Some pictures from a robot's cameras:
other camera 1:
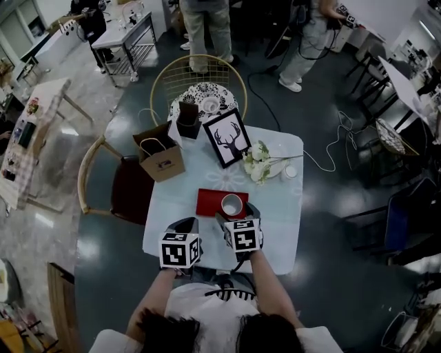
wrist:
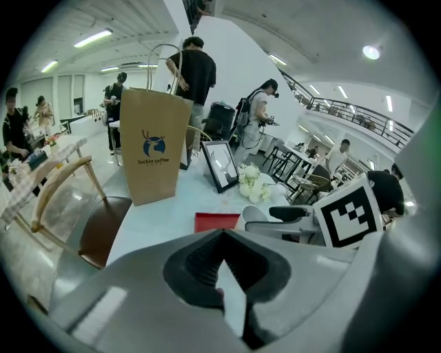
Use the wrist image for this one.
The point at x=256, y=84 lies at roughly 2.15 meters from the camera.
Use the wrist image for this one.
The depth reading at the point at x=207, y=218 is 0.28 meters.
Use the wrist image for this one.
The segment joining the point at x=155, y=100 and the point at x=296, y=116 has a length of 4.10 meters.
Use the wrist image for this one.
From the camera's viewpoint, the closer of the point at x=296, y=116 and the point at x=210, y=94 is the point at x=210, y=94.
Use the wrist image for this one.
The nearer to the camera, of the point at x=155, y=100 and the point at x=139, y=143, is the point at x=155, y=100.
